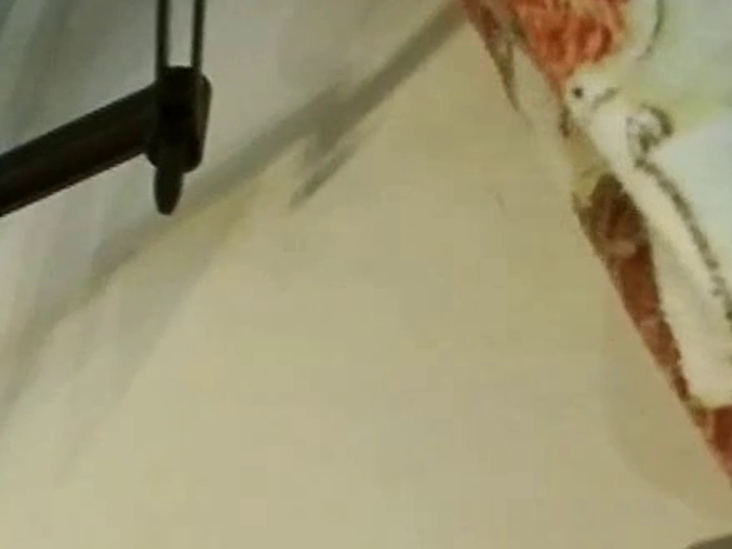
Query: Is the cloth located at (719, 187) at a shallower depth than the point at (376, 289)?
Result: yes
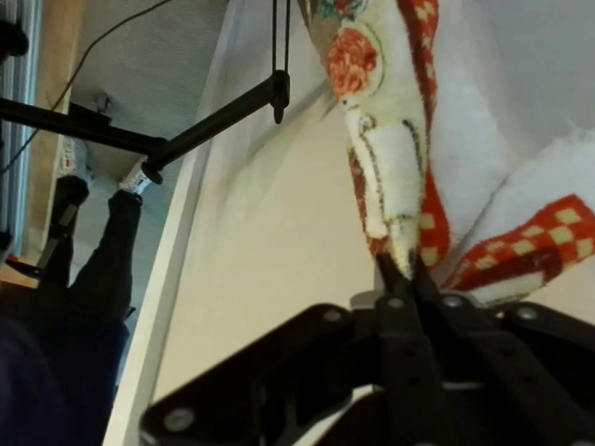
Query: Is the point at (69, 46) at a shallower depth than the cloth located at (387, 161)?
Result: no
